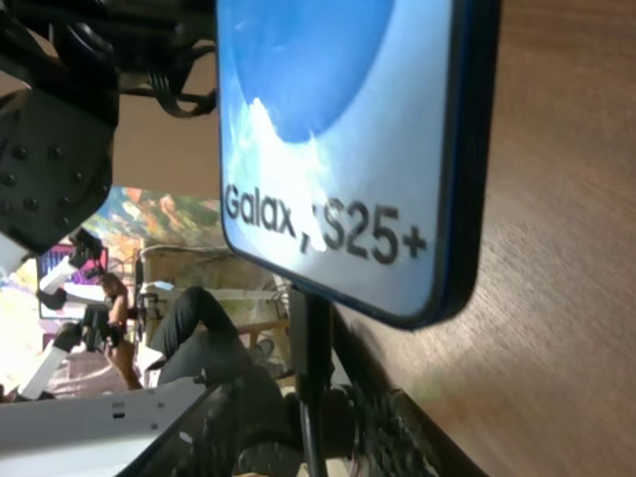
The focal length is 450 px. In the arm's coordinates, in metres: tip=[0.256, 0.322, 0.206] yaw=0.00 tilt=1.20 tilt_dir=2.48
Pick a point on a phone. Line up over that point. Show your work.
Phone: at (355, 76)
Going straight down, the gripper lands: right of the image
Gap right in the image ≈ 0.036 m, ignoring height (the point only appears left of the landing spot because of the viewpoint)
Gap up in the image ≈ 0.055 m
Image right, in the arm's axes = (cos(yaw), sin(yaw)) = (cos(0.00), sin(0.00)) = (1.000, 0.000)
Image up, in the arm's axes = (-sin(yaw), cos(yaw)) = (0.000, 1.000)
Move = gap right × image right + gap up × image up = 0.036 × (1.000, 0.000) + 0.055 × (0.000, 1.000) = (0.036, 0.055) m
New position = tip + move = (0.256, 0.322) + (0.036, 0.055) = (0.292, 0.377) m
Distance to move = √(0.036² + 0.055²) = 0.066 m
Lined up to begin with (within 0.02 m)? 0.066 ≥ 0.02, so no
